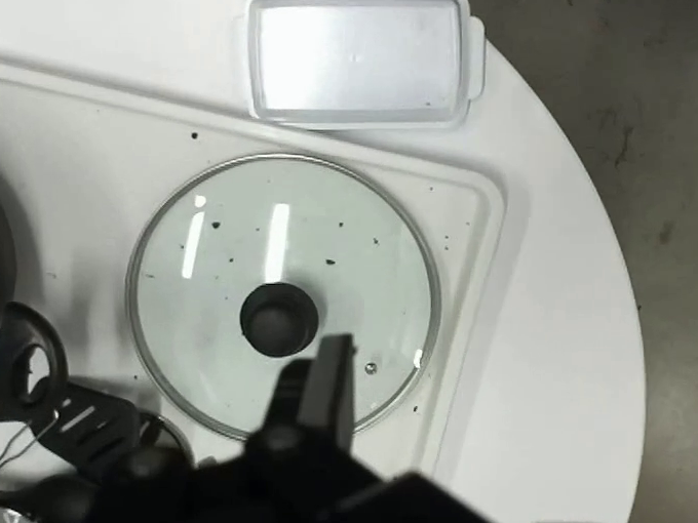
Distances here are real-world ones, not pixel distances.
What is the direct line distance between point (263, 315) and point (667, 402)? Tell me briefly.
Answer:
The straight-line distance between point (263, 315) and point (667, 402) is 110.6 cm.
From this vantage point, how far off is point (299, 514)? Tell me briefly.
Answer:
Point (299, 514) sits 10.1 cm from the camera.
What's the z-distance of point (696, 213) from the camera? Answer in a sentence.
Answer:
Seen from the camera, point (696, 213) lies at a depth of 130.4 cm.
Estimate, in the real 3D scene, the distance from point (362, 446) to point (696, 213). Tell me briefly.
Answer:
The 3D distance between point (362, 446) and point (696, 213) comes to 93.4 cm.
